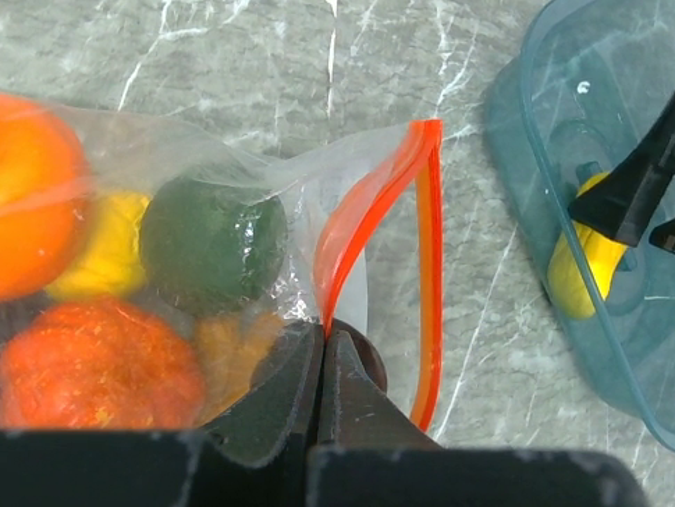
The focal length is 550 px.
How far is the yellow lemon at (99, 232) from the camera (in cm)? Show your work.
True span ≈ 4.5 cm
Edge pixels: (95, 294), (102, 197)
Span in pixels = √((102 − 95)² + (294 − 197)²) = 97 px
Depth = focal length × true span / span in pixels = 550 × 4.5 / 97 = 25.5 cm
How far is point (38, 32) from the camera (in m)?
0.29
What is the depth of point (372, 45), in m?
0.39
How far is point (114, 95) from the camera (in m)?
0.31
